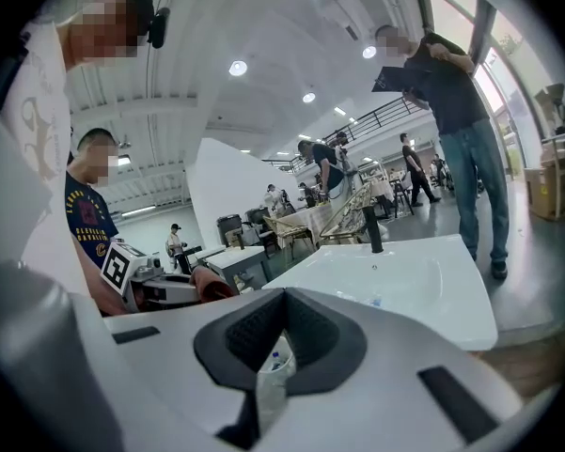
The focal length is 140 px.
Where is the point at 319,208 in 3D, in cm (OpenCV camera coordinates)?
(45.4, -22.0, 171.3)

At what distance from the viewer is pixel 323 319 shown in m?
0.068

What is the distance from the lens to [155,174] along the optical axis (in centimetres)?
258.0

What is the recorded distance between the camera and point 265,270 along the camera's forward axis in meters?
1.209

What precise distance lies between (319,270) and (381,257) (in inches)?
9.01

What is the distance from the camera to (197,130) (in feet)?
5.960

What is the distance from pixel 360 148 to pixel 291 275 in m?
5.792

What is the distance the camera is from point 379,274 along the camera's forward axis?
411mm

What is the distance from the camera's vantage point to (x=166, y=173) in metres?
2.720

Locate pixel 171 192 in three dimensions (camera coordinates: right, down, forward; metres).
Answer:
(-3.647, -1.086, 3.908)

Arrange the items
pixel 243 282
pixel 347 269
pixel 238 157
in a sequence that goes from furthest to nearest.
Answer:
pixel 238 157 > pixel 243 282 > pixel 347 269

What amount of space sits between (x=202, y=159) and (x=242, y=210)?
66.60 inches

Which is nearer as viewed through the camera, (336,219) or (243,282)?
(336,219)

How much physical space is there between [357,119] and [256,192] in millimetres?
4615

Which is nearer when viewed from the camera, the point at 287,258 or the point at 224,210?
the point at 287,258

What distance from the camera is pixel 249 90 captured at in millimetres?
2861

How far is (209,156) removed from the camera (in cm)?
328.4

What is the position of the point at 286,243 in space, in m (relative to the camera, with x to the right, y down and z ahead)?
(0.056, 0.263, 2.073)

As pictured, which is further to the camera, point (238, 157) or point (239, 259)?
point (238, 157)

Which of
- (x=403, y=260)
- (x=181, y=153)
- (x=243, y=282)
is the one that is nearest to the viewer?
(x=403, y=260)

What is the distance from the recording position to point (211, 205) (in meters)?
3.121

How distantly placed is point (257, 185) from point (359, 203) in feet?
12.287

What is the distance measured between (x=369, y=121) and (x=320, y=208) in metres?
5.009
